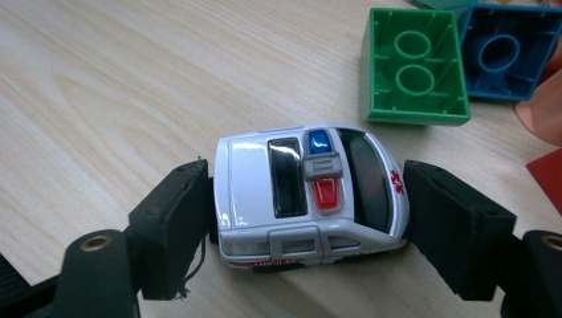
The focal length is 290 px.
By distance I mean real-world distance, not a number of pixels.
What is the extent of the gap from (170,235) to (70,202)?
79 mm

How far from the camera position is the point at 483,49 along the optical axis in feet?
0.352

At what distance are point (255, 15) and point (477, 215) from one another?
13.5cm

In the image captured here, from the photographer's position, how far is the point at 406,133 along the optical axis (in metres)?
0.118

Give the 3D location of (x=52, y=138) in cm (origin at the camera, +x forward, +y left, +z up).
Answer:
(12.7, 10.2, 0.9)

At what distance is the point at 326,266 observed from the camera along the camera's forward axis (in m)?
0.101

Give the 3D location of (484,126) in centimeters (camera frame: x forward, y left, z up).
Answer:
(11.7, -8.3, 1.3)

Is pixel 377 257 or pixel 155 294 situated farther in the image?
pixel 377 257

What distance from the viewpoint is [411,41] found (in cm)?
11.0

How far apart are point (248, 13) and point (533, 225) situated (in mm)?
153

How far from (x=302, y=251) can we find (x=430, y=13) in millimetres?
102

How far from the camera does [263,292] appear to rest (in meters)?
0.099

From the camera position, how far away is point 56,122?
0.130 m

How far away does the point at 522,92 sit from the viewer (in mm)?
111

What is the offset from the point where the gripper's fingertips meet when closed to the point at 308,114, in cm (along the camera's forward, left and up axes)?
(1.2, -0.3, 2.6)

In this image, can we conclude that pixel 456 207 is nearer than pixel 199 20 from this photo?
Yes

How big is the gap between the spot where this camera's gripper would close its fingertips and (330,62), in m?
0.057

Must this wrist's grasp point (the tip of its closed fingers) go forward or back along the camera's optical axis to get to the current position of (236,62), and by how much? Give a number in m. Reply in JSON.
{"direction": "forward", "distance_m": 0.025}

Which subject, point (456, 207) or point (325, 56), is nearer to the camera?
point (456, 207)

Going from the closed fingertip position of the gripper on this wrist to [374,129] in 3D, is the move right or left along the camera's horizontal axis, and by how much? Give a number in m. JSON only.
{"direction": "right", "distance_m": 0.030}

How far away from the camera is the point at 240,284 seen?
0.329 ft

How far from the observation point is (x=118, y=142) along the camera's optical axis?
12.4 cm

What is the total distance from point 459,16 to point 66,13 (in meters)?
0.193

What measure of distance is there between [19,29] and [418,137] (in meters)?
0.209

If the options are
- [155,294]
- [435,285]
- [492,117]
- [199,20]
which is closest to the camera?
[155,294]

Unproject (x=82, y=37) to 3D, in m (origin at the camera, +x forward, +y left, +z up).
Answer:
(0.150, 0.104, 0.064)

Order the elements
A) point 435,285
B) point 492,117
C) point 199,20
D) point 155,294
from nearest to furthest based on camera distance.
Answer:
point 155,294
point 435,285
point 492,117
point 199,20
